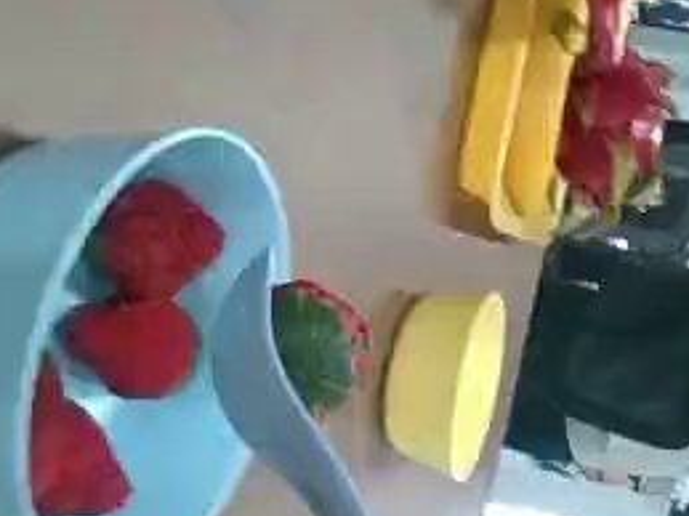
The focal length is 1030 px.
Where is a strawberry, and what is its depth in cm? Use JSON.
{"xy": [142, 347], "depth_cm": 27.8}
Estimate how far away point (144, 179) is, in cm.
27.4
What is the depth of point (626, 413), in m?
1.669
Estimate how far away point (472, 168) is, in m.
0.652
